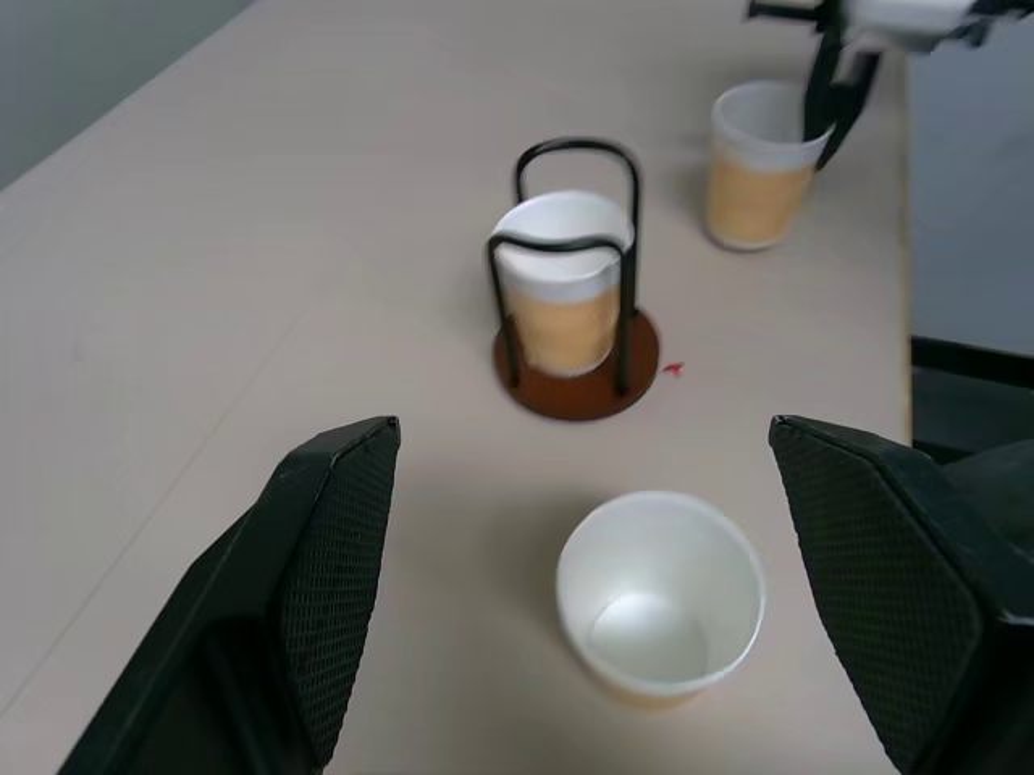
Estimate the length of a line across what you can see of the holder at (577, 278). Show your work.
Real size ≈ 7.3 cm
Opposite edges: (492, 287), (636, 272)
Apparent size = √((636 − 492)² + (287 − 272)²) = 145 px
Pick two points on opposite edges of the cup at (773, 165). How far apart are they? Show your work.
Real size ≈ 6.1 cm
Opposite edges: (711, 162), (813, 168)
Apparent size = √((813 − 711)² + (168 − 162)²) = 102 px
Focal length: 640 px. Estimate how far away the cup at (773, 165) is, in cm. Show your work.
Distance from the camera = focal length × real size ÷ apparent size = 640 × 6.1 ÷ 102 = 38.3 cm
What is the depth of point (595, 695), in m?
0.28
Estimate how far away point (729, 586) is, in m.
0.24
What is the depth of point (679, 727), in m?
0.27
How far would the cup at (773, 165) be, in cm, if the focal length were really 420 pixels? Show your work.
Distance from the camera = focal length × real size ÷ apparent size = 420 × 6.1 ÷ 102 = 25.1 cm
